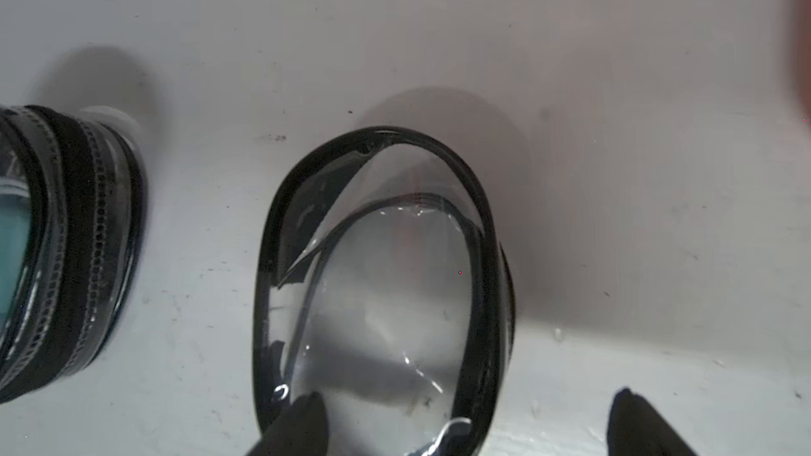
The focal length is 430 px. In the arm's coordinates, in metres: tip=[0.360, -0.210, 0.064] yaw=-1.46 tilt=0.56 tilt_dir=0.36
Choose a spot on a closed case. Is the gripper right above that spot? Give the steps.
Closed case: pixel (4, 254)
Where the gripper would land: (482, 364)
Error right in the image ≈ -0.161 m
Error up in the image ≈ 0.029 m
Image right, in the arm's axes = (cos(yaw), sin(yaw)) = (cos(-1.46), sin(-1.46)) = (0.111, -0.994)
Image up, in the arm's axes = (-sin(yaw), cos(yaw)) = (0.994, 0.111)
Move = error right · image right + error up · image up = -0.161 · (0.111, -0.994) + 0.029 · (0.994, 0.111) = (0.011, 0.163) m
Goal = tip + move = (0.360, -0.210) + (0.011, 0.163) = (0.371, -0.047) m
Length of the move = √(0.011² + 0.163²) = 0.163 m
Lined up (within 0.02 m)? 0.163 ≥ 0.02, so no
